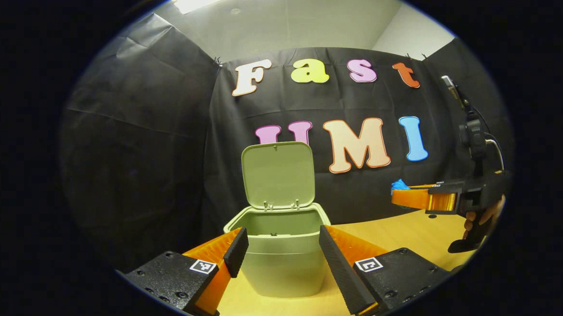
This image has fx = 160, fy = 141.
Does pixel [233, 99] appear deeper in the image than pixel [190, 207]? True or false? true
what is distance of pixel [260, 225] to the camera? approx. 40.9 cm
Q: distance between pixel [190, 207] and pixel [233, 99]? approx. 74.5 cm
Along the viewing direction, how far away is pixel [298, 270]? approx. 22.1 cm
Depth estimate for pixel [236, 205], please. approx. 83.4 cm
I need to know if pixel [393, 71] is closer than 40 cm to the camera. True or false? false
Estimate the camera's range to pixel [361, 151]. approx. 69.3 cm
